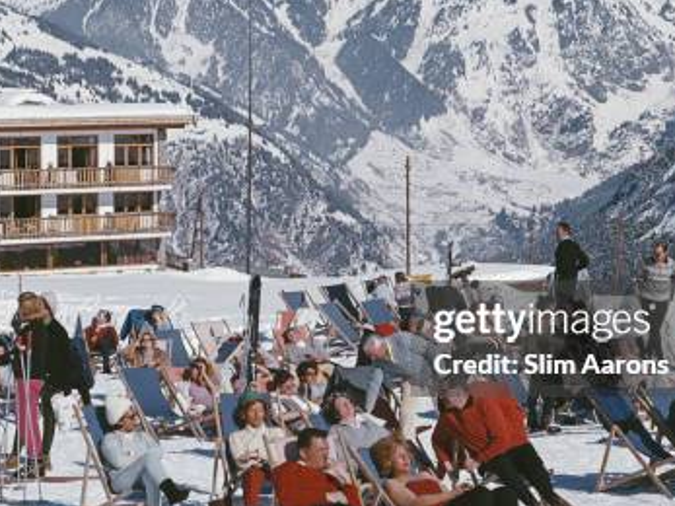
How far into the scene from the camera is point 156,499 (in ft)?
43.7

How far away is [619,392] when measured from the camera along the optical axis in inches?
597

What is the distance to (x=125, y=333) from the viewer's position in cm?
2663

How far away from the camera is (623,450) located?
17.1 metres

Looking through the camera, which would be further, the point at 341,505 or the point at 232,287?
the point at 232,287

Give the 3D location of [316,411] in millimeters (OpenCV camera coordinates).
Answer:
(-206, 1522, 16891)

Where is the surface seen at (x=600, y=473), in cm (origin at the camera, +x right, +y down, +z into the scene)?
(222, 186, 1492)

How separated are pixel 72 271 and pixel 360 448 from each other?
48851mm

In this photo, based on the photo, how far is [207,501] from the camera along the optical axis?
14895 mm

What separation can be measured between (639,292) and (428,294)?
6805mm

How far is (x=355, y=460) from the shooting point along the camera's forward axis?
12.5 m

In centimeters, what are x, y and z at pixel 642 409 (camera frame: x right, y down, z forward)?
(268, 137, 1546)

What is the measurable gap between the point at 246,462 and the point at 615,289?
13422 mm

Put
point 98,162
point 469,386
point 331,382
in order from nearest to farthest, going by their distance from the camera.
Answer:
point 469,386, point 331,382, point 98,162

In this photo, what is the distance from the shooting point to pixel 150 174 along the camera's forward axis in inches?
2520

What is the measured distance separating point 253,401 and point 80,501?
159 cm

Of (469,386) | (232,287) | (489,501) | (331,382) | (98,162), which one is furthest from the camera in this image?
(98,162)

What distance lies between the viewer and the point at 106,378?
78.0 ft

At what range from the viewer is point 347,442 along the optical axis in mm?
12741

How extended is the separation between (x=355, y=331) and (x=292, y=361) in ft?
16.1

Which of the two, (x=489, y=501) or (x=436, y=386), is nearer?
(x=489, y=501)

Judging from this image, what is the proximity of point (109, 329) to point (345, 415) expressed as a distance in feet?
37.7

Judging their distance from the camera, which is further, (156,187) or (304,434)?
(156,187)
